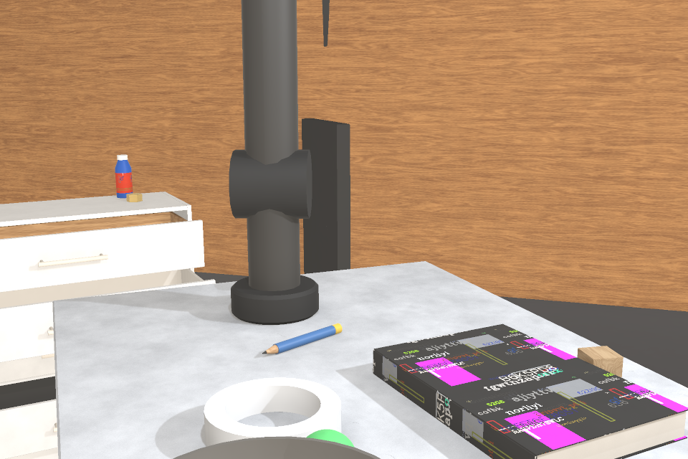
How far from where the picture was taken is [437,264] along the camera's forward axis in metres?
3.666

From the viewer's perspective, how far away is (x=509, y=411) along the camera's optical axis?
1.885 feet

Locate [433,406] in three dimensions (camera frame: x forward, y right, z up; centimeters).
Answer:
(61.9, 7.5, -14.7)

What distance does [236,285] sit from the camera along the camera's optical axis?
88.5 cm

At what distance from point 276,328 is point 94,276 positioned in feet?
3.656

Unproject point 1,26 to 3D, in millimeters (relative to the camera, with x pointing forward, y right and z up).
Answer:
(4145, -1913, 1132)

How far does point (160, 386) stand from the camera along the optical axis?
684 millimetres

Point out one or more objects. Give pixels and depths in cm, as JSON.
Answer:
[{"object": "book", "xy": [528, 396], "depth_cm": 60.0}]

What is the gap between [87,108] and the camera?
4.084 meters

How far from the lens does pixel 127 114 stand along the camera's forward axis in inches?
158.13

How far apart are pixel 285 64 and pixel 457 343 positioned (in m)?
0.356

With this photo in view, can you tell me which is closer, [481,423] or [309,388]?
[481,423]

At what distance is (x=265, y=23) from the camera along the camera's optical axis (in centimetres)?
80.9

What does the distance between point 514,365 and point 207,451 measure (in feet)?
1.022

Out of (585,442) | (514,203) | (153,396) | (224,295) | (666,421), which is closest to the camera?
(585,442)

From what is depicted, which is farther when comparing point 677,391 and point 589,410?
point 677,391

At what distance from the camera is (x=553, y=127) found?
3376mm

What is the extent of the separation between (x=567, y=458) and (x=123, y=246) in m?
1.492
